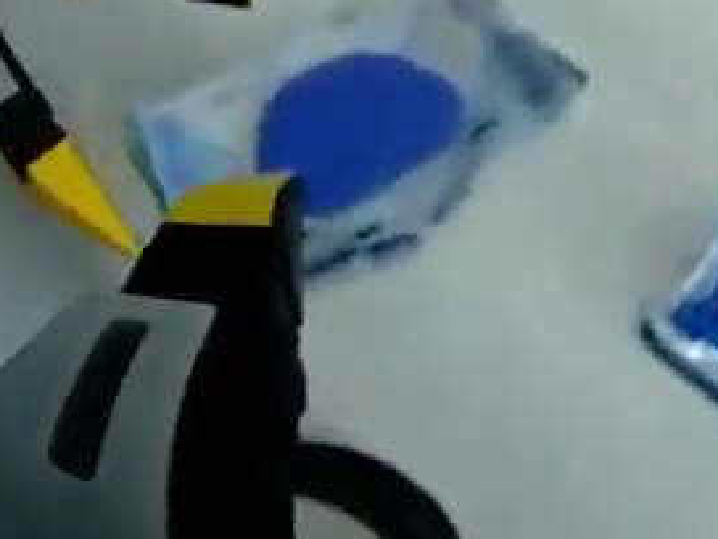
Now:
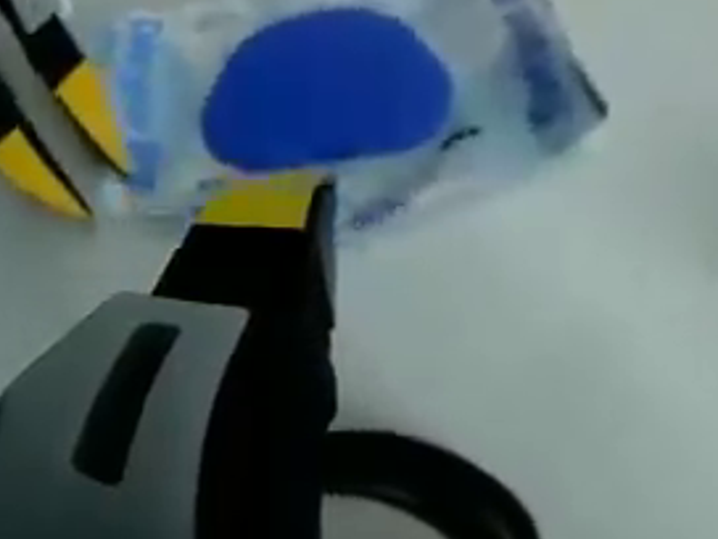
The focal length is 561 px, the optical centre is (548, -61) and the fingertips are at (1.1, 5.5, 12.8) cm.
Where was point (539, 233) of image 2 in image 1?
[474, 273]
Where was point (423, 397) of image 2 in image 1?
[371, 415]
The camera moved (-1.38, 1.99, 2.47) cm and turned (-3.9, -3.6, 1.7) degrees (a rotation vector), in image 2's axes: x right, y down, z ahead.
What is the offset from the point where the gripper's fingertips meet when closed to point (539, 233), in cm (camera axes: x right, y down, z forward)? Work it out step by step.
In image 1: (474, 273)
Lens distortion: too large to triangulate
Depth ≈ 19.3 cm
Right of the camera ≈ -0.3 cm
Down from the camera ≈ 11.2 cm
Offset = (right, down, depth) - fingertips = (-0.3, 11.2, 19.3) - (1.1, 5.5, 12.8) = (-1.4, 5.7, 6.5) cm
Between the fingers? no
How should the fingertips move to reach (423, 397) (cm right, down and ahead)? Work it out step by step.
In image 1: (371, 415)
Lens distortion: too large to triangulate
Depth ≈ 14.0 cm
Right of the camera ≈ -4.2 cm
Down from the camera ≈ 15.6 cm
Offset = (right, down, depth) - fingertips = (-4.2, 15.6, 14.0) - (1.1, 5.5, 12.8) = (-5.3, 10.1, 1.2) cm
Between the fingers? no
